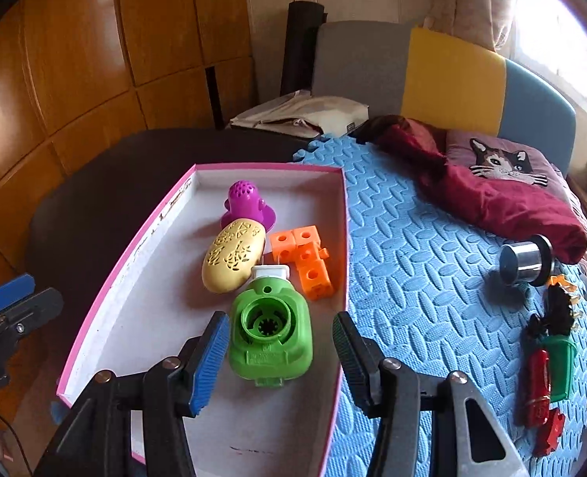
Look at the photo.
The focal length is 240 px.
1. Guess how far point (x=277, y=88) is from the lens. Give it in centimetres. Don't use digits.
One hundred twenty-one centimetres
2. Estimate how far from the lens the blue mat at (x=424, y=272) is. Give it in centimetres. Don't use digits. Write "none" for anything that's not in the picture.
Twenty centimetres
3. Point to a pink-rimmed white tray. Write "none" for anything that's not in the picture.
(x=137, y=304)
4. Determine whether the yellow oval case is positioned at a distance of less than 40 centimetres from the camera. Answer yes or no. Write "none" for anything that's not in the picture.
Yes
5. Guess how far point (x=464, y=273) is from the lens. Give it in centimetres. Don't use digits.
Nineteen centimetres
